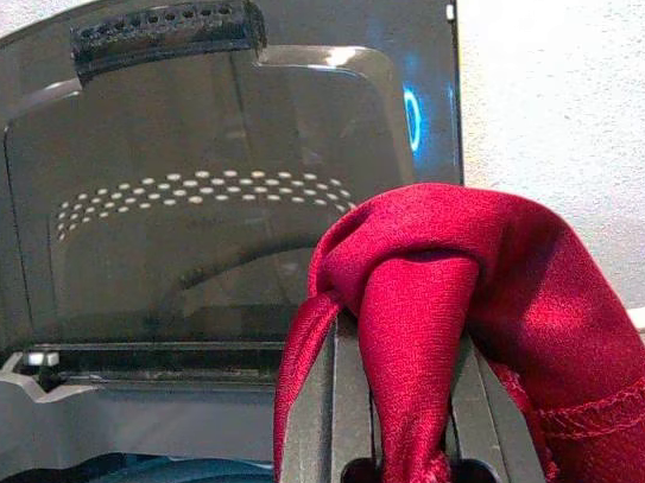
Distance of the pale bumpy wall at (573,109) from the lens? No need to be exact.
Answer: approximately 469 mm
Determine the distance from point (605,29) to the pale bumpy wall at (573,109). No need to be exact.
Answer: approximately 77 mm
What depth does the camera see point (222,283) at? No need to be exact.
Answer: approximately 413 mm
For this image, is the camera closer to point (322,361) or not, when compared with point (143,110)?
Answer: yes
